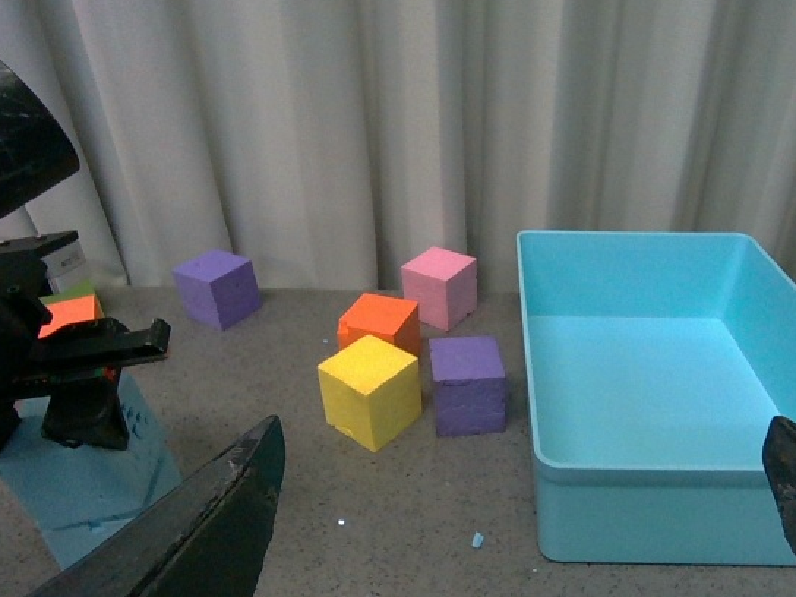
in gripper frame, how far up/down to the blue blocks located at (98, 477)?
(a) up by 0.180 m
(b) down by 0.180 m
(b) down by 0.180 m
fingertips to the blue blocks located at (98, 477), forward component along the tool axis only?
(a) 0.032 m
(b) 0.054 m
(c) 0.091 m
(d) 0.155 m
(d) 0.155 m
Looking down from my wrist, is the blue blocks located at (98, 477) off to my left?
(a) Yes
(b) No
(a) Yes
